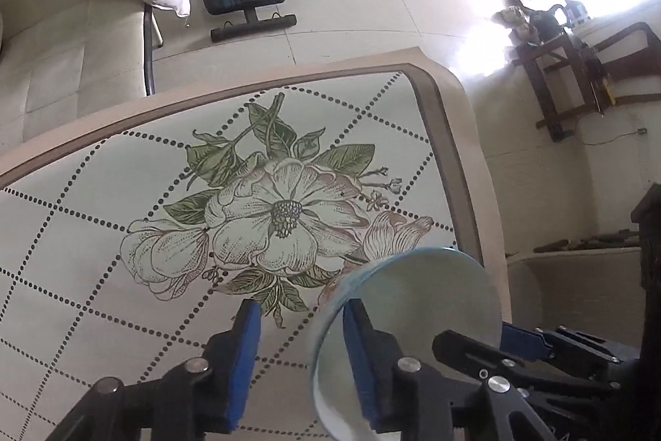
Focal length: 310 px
Query: How far should the jaws open to grab the large flower seen at (282, 215)? (Unit: inches) Roughly is fine.
Result: 3 inches
Query: Please report the distance between the lens and the large flower seen at (282, 215).
a) 11 inches
b) 5 inches
c) 7 inches
d) 17 inches
Result: c)
